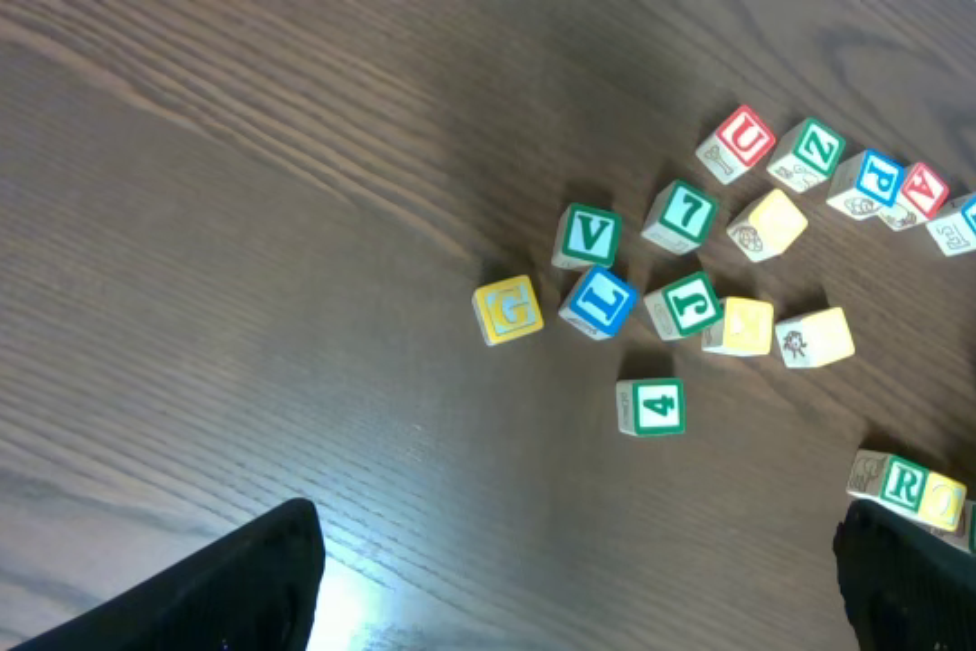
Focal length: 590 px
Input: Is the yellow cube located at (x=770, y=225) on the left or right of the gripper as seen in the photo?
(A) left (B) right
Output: B
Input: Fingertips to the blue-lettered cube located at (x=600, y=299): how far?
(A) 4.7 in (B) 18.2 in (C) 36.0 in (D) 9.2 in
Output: D
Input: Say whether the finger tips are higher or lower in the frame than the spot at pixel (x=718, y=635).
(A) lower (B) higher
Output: B
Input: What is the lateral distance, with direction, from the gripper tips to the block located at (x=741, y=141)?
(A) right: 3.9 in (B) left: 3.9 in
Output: A
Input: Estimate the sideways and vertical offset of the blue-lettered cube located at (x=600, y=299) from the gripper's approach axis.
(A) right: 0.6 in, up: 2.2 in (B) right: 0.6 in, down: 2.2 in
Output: B
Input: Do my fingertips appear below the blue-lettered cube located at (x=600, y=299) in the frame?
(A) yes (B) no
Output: A
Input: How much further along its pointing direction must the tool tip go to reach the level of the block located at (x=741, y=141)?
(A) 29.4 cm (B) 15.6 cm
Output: A
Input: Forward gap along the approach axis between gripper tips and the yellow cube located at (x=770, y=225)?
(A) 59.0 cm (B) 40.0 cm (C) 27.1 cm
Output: C
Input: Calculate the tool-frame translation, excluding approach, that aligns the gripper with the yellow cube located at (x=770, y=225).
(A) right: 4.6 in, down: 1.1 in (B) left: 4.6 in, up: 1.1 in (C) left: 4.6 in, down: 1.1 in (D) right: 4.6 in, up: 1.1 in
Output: A
